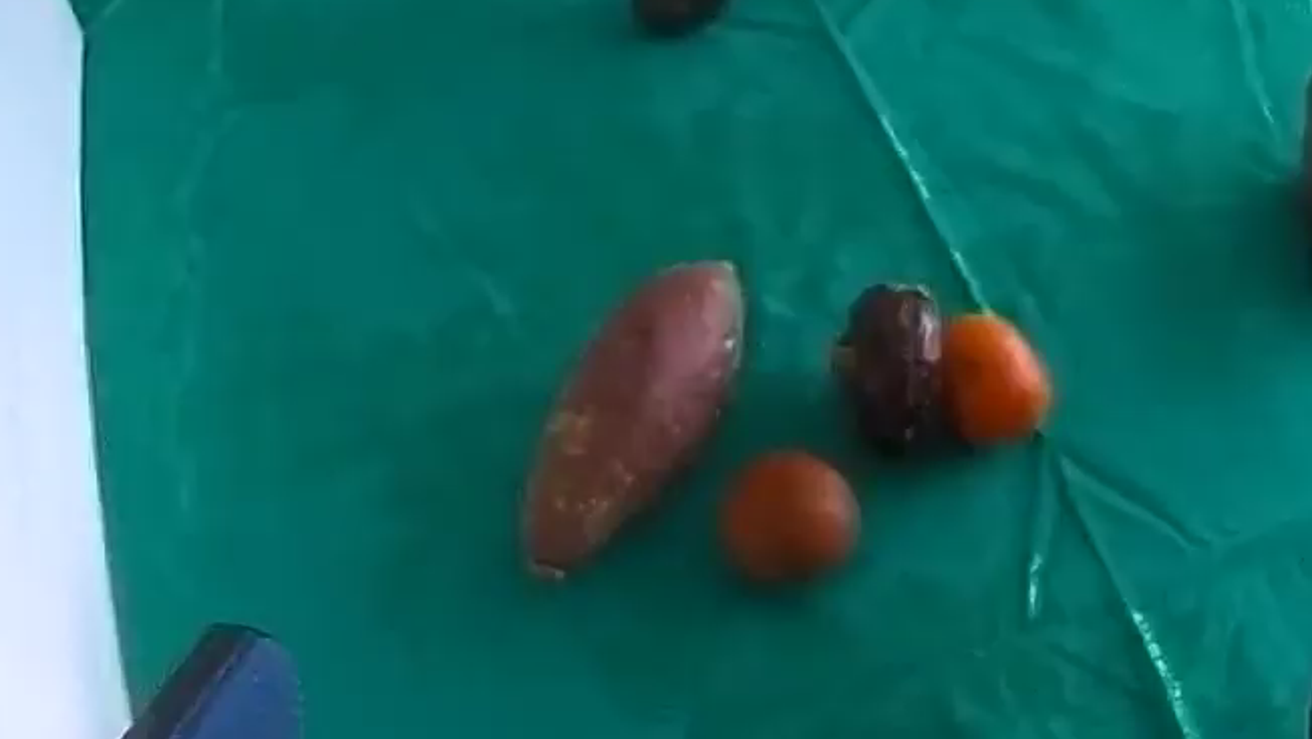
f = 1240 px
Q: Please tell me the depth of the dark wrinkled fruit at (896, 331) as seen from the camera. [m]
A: 0.298
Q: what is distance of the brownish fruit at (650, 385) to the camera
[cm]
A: 29.6
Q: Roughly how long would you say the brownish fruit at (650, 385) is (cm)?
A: 9.2
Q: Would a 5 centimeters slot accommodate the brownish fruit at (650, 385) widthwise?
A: yes
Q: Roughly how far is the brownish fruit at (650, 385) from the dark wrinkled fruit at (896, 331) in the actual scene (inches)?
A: 2.4
